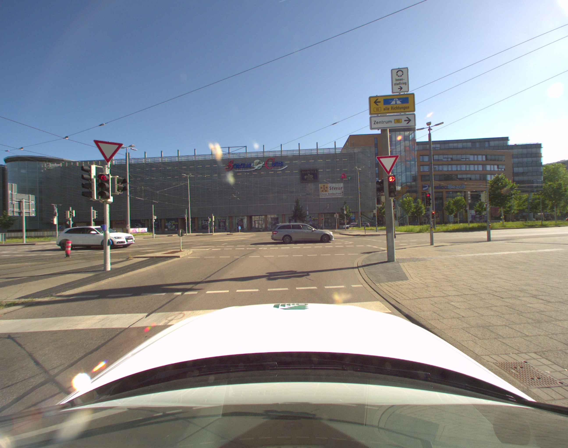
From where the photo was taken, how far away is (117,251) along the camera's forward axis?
13.5m

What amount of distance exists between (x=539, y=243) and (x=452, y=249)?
15.5ft

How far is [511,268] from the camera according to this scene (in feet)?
19.0

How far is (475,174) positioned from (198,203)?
87.2 metres

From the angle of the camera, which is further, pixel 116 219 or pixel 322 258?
pixel 116 219

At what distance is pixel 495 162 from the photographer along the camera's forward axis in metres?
68.6

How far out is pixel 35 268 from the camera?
7.78 meters

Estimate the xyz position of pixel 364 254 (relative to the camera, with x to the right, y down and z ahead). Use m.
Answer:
(3.70, 1.52, 10.23)

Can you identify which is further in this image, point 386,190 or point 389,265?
point 386,190

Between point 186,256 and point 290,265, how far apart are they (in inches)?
216

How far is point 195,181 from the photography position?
64405 mm

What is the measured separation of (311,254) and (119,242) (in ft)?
45.9

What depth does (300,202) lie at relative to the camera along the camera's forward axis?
62.5 metres

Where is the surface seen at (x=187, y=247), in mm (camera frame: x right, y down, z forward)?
(-6534, 1631, 13868)

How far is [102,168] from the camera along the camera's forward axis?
280 inches

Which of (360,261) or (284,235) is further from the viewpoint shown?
(284,235)

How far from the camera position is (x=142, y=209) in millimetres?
65452

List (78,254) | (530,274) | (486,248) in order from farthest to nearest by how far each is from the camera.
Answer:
(78,254) → (486,248) → (530,274)

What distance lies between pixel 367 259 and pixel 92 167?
406 inches

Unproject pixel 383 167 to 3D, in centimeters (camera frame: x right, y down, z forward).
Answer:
(361, -206, 803)

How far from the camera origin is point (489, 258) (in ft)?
24.3

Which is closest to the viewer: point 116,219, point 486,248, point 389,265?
point 389,265

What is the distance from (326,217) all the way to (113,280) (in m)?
61.4
